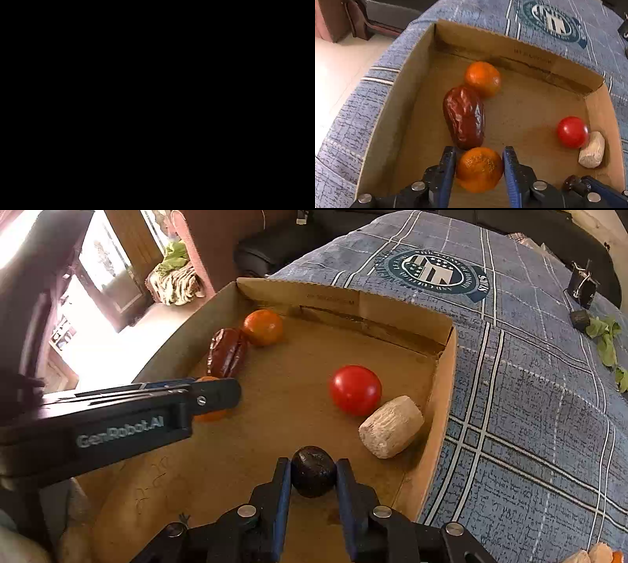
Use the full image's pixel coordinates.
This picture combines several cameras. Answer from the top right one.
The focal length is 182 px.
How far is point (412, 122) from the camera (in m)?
0.137
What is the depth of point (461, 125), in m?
0.123
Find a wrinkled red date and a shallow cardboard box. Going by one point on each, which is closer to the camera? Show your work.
Wrinkled red date: pixel (464, 121), depth ≈ 12.4 cm
Shallow cardboard box: pixel (539, 59), depth ≈ 17.6 cm
Depths: 12.4 < 17.6
Closer: wrinkled red date
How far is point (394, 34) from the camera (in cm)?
97.7
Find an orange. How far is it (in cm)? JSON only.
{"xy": [479, 169], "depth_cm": 10.4}
